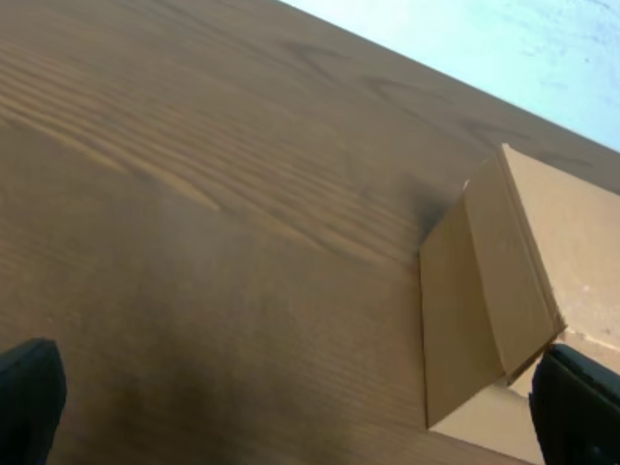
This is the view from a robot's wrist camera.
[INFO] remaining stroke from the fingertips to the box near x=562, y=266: 116 mm.
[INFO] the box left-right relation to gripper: Right.
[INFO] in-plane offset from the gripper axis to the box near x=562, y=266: 119 mm right, then 56 mm down.
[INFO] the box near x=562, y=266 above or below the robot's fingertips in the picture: Above.
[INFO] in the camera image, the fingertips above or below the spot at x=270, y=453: Above.
